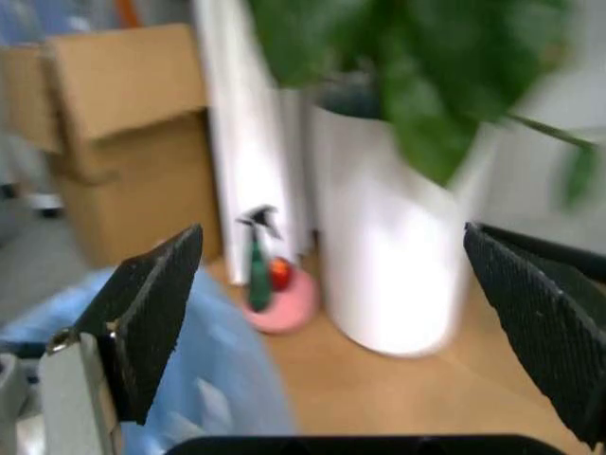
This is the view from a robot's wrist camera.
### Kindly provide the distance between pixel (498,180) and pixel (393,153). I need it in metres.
0.571m.

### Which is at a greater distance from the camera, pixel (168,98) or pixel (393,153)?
Pixel (168,98).

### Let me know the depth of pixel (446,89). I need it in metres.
0.419m.

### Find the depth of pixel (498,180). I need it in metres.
0.914m.

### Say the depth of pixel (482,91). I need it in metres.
0.384m.

